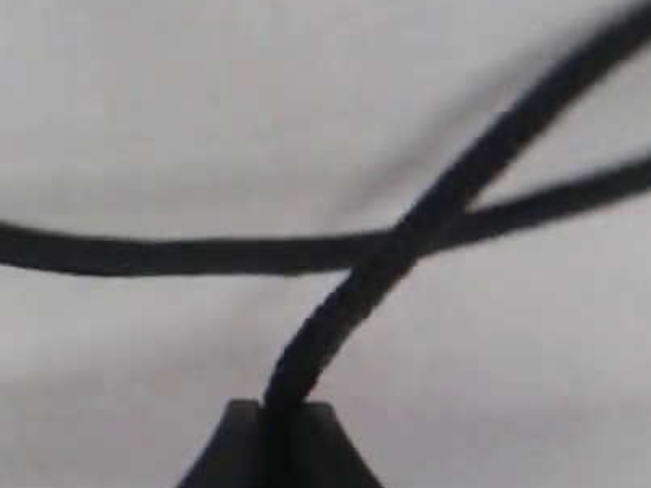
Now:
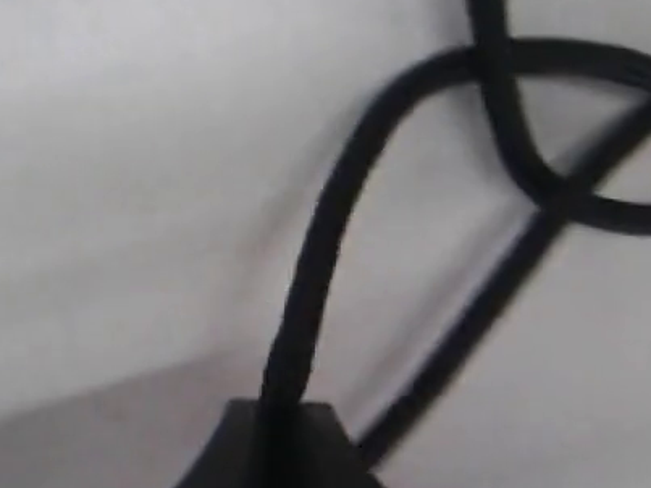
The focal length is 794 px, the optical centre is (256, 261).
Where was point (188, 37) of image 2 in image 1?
out of view
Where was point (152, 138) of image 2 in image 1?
out of view
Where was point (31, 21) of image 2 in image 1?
out of view
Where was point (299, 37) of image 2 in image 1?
out of view
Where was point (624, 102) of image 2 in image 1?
out of view
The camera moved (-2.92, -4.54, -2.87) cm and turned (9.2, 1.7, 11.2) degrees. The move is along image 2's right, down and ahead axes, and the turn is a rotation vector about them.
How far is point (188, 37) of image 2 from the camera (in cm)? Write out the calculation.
Match in image 1: out of view, so can't triangulate
Estimated depth ~ 15.2 cm
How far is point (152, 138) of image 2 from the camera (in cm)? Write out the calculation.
Match in image 1: out of view, so can't triangulate
Estimated depth ~ 15.4 cm
